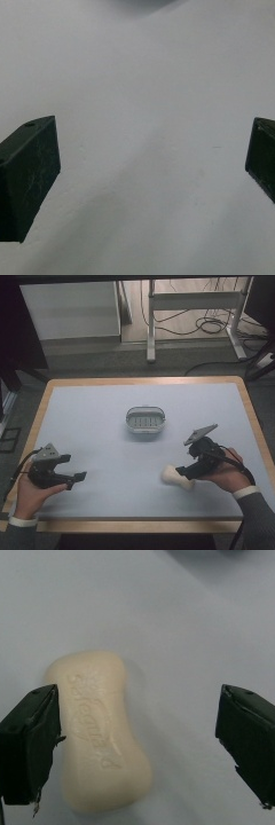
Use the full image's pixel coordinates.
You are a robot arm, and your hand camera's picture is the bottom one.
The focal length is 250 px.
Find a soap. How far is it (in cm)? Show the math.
Location: (103, 732)
Endpoints: (81, 652), (112, 808)
Size in the image = √((112 - 81)² + (808 - 652)²) = 159 px
Actual size ≈ 8.8 cm
Depth = focal length × actual size / size in the image = 250 × 8.8 / 159 = 13.8 cm
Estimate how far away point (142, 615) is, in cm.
18.7
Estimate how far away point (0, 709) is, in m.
0.169
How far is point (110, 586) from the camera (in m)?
0.195
